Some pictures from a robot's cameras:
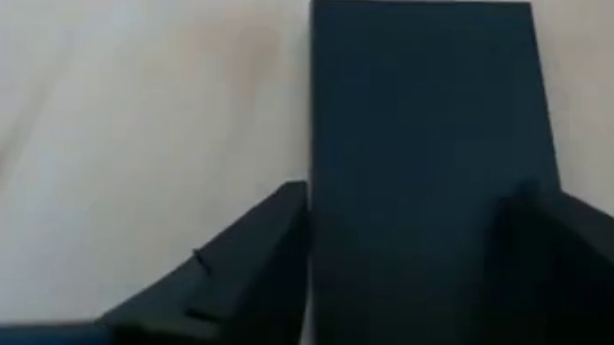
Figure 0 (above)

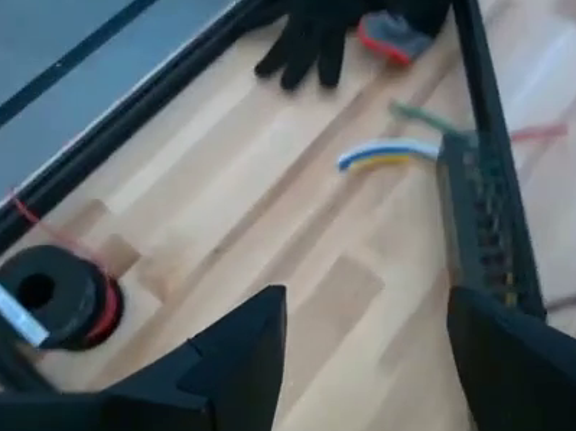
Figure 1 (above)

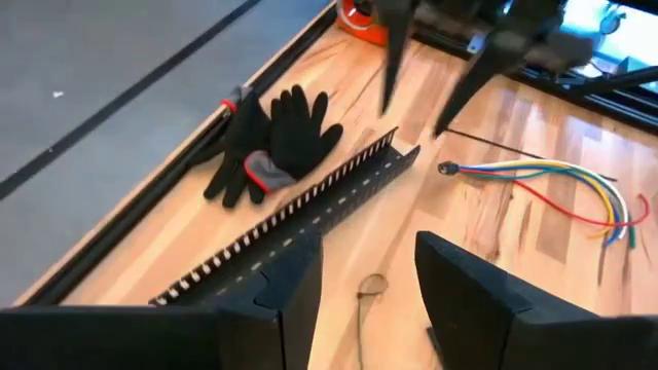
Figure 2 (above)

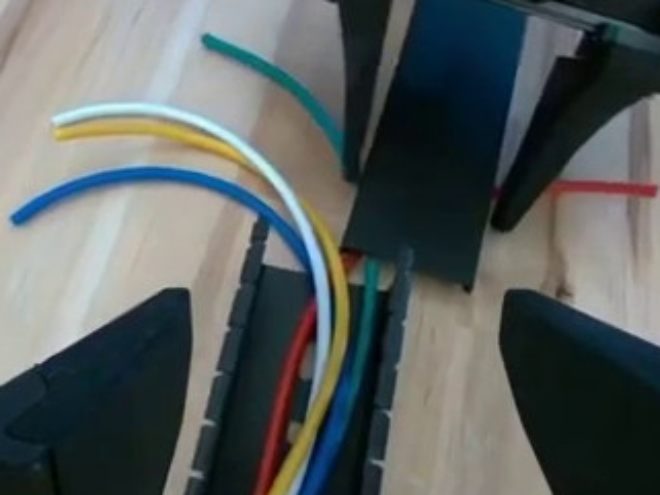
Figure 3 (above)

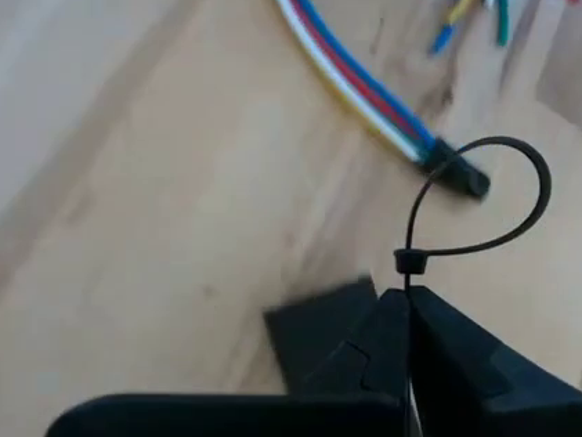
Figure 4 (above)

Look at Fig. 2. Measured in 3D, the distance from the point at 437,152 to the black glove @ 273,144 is 27.5 centimeters.
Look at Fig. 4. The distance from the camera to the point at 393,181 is 21.9 centimeters.
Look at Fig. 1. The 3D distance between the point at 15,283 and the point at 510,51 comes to 47.3 centimeters.
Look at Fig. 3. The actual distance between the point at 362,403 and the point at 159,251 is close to 9.8 centimeters.
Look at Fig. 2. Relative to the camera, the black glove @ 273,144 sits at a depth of 49.3 centimeters.
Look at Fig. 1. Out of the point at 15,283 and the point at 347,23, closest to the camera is the point at 15,283.
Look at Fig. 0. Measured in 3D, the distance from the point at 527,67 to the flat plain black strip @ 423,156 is 2.9 centimeters.
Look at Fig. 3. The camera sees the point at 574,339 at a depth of 8.8 centimeters.
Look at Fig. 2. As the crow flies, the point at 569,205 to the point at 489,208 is 13.6 centimeters.
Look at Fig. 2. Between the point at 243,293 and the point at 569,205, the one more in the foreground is the point at 243,293.
